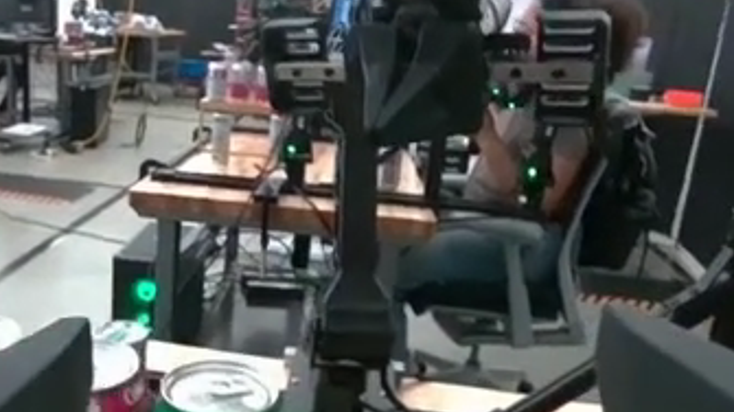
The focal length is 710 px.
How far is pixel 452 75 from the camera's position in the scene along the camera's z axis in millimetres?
372

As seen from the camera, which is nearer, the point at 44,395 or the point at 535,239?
the point at 44,395

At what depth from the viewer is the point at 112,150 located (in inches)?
225.00

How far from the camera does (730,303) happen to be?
722mm

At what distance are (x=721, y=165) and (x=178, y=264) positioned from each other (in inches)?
109.69

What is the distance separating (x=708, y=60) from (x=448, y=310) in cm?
243.6

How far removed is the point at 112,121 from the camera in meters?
5.978

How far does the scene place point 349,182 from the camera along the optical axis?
73.8 centimetres

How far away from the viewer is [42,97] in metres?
5.748

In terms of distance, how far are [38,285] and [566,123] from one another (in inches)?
124.91

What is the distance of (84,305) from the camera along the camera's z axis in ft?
9.762

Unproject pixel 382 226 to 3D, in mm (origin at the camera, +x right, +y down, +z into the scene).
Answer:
(29, 51, 1743)

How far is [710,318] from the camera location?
752 millimetres

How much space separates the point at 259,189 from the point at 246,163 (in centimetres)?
27.9

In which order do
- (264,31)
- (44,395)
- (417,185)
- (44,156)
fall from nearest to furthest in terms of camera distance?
(44,395), (264,31), (417,185), (44,156)

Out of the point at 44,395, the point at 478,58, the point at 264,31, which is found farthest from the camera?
the point at 264,31

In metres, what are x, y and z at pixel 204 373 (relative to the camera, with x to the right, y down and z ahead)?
(-0.078, 0.080, 0.331)

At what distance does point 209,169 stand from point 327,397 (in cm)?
136.2

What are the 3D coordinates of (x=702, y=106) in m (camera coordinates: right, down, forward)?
(1.577, -0.474, 3.721)

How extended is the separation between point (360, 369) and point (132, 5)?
5264 millimetres

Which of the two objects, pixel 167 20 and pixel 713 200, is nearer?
pixel 713 200

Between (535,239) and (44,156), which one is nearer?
(535,239)

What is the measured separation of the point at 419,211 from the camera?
1.808m
